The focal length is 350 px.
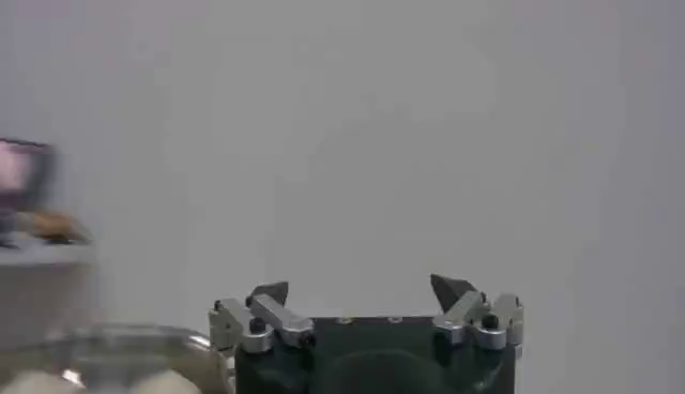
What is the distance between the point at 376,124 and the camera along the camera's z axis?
583mm

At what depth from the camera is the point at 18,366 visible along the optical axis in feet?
1.070

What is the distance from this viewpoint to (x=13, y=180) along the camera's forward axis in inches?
36.55

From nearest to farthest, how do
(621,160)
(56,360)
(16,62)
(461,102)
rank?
(56,360) → (621,160) → (461,102) → (16,62)

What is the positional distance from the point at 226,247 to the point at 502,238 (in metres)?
0.497

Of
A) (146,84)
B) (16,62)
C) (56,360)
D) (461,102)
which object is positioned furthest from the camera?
(16,62)

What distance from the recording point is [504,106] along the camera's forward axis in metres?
0.500

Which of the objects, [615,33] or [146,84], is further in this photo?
[146,84]

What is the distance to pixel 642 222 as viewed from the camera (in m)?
0.420

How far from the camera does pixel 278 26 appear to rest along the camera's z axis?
2.295 feet

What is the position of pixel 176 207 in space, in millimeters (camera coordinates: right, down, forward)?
(-367, 11, 754)

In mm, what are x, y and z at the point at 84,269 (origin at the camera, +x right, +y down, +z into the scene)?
(-626, 161, 826)

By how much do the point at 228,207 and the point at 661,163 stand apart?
682mm

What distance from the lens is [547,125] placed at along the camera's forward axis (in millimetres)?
475

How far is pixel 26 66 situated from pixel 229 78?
776 mm

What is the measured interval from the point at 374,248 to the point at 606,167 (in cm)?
33.4

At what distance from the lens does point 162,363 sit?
404mm

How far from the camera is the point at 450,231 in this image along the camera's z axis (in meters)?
0.511

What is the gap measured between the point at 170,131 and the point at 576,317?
2.755ft

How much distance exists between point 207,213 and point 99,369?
372mm

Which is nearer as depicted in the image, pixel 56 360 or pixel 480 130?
pixel 56 360

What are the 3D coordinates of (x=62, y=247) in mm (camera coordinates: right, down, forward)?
(-635, 103, 775)

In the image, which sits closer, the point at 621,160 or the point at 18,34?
the point at 621,160
